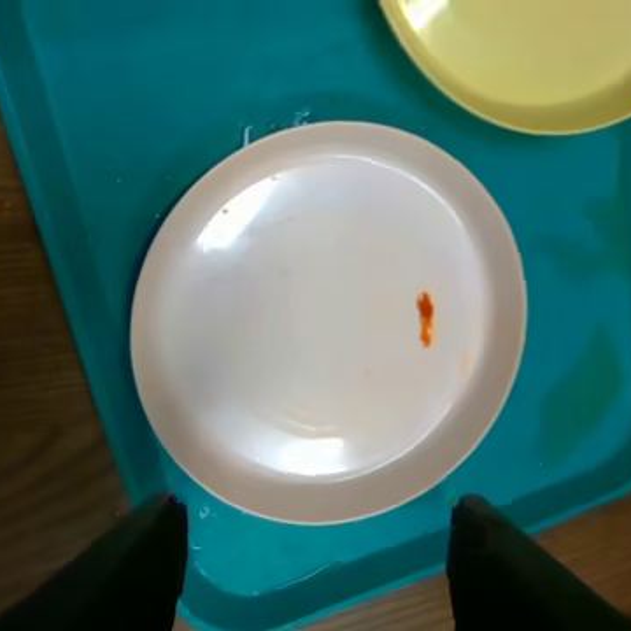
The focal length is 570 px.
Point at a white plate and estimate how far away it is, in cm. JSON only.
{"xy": [330, 319], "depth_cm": 27.1}
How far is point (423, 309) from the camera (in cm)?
28.3
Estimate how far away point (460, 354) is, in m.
0.30
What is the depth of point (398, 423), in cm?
29.2
